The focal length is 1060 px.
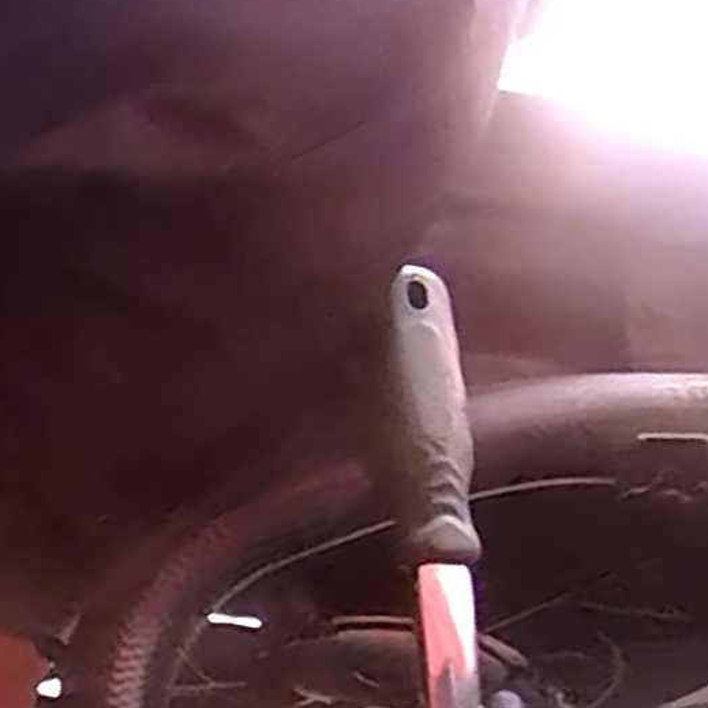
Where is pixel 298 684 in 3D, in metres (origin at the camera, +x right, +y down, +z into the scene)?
(-0.033, 0.196, 0.613)

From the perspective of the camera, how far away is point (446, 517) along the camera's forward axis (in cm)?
35.6

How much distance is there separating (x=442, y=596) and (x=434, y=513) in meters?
0.03

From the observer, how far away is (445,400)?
14.59 inches

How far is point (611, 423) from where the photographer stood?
1.331 feet

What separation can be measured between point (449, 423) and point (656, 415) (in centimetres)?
8.0

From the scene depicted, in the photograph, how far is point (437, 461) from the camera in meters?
0.36

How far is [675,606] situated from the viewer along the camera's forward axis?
1.669ft

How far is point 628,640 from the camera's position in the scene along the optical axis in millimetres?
539

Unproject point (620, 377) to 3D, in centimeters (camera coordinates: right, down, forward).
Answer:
(9.7, 1.0, 40.8)

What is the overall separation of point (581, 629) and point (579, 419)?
0.18 m

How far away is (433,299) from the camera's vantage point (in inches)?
15.13

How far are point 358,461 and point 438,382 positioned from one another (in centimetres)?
4.0

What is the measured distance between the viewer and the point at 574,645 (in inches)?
21.86

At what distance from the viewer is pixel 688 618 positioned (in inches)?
20.06

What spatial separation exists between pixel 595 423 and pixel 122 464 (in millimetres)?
184

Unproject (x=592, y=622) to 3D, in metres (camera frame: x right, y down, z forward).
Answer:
(0.119, 0.136, 0.542)

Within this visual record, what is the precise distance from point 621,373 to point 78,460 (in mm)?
214
